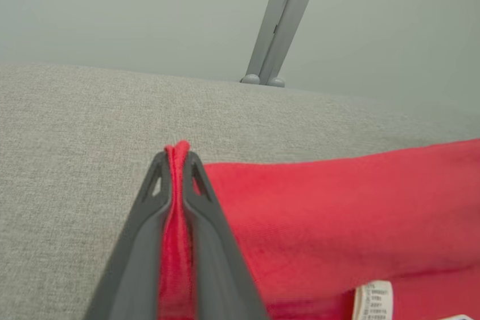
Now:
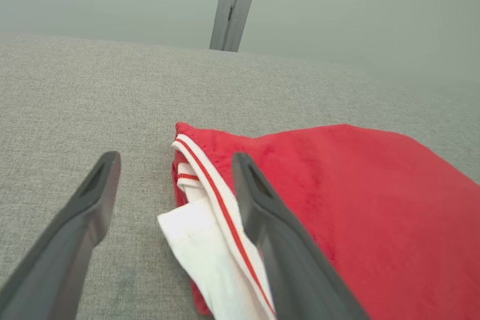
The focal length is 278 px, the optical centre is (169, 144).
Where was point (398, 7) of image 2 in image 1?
[464, 31]
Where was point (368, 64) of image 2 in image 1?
[424, 90]
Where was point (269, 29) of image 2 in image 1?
[318, 51]
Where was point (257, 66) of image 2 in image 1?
[345, 123]
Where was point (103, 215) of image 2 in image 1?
moved
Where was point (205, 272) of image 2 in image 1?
out of view
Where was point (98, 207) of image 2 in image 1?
moved
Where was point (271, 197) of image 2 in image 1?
on the gripper
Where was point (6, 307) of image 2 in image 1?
on the gripper
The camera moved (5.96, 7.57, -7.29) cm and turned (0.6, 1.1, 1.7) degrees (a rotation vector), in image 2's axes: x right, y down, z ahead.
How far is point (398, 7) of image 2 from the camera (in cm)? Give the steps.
Match in image 1: (464, 31)
Lens distortion: too large to triangulate
Depth by eye ≈ 63.8 cm
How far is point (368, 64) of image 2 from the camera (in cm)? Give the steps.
Match in image 1: (424, 90)
Lens distortion: too large to triangulate
Depth by eye ≈ 72.6 cm
